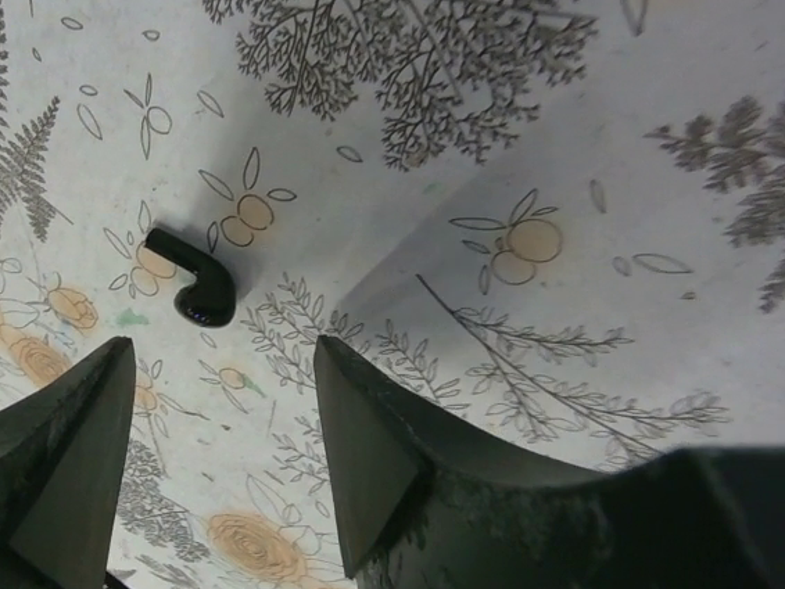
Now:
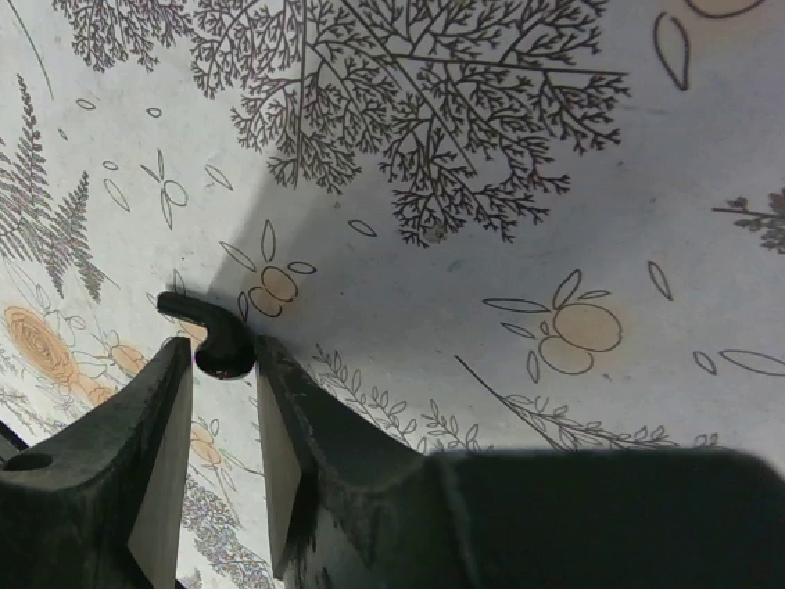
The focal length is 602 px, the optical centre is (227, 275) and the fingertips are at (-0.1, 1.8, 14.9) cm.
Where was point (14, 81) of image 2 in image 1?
out of view
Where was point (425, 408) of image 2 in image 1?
[380, 328]
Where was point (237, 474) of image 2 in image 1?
[173, 418]
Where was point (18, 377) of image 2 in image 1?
out of view
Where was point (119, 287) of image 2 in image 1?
[73, 223]
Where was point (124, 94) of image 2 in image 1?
[120, 15]
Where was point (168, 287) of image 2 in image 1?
[131, 220]
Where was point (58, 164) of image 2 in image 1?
[25, 87]
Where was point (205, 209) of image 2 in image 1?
[190, 137]
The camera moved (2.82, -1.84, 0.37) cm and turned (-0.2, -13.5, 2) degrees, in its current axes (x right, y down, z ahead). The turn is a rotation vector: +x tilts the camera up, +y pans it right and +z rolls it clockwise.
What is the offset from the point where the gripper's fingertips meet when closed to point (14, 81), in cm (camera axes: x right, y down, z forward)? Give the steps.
In image 1: out of view, so can't triangulate
Depth by eye: about 15.0 cm
Right of the camera = (x - centre x) * depth / focal length = (14 - 227) * 15.0 / 602 = -5.3 cm
Down from the camera = (y - centre y) * depth / focal length = (81 - 275) * 15.0 / 602 = -4.8 cm
Offset = (right, down, depth) - fingertips = (-5.3, -4.8, 15.0) - (-0.1, 1.8, 14.9) = (-5.2, -6.6, 0.1) cm
Between the fingers? no
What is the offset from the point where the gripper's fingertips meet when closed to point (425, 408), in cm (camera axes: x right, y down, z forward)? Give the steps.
In image 1: (380, 328)
Lens distortion: small
With the camera's turn undone = (380, 328) rotated by (0.2, 13.5, -2) degrees = (546, 322)
Shift in x = 546 - 425 = 121 px
Pixels from centre = 546 - 227 = 319 px
Depth = (focal length * move right - pixels from centre * move ahead) / shift = (602 * 2.82 - 319 * 0.37) / 121 = (1697.64 - 118.03) / 121 = 1579.61 / 121 = 13.1 cm
Right of the camera = (x - centre x) * depth / focal length = (425 - 227) * 13.1 / 602 = 4.3 cm
Down from the camera = (y - centre y) * depth / focal length = (408 - 275) * 13.1 / 602 = 2.9 cm
Offset = (right, down, depth) - fingertips = (4.3, 2.9, 13.1) - (-0.1, 1.8, 14.9) = (4.4, 1.1, -1.8) cm
Between the fingers? maybe
